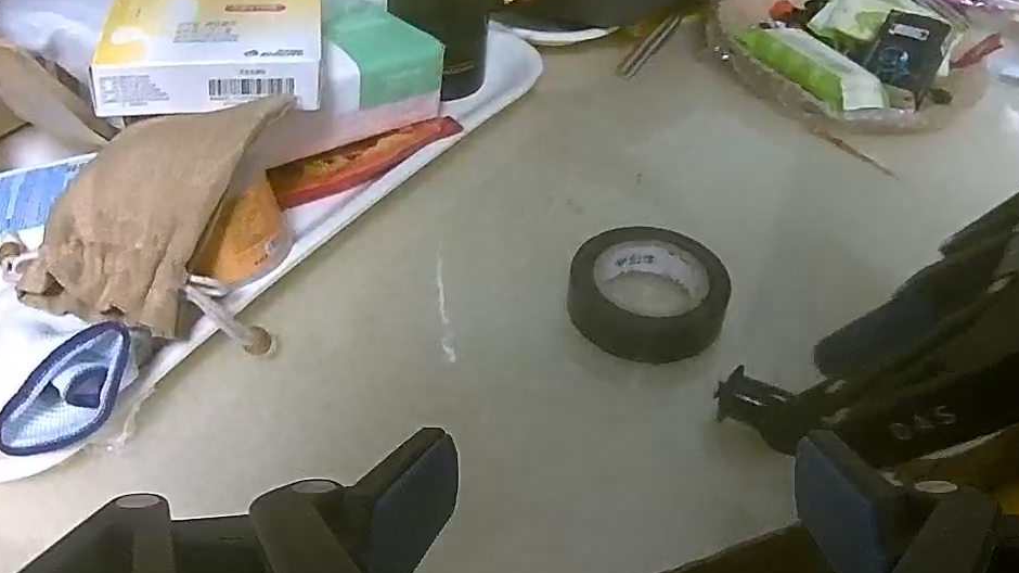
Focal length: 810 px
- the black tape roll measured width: 7 cm
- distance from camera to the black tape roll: 34 cm
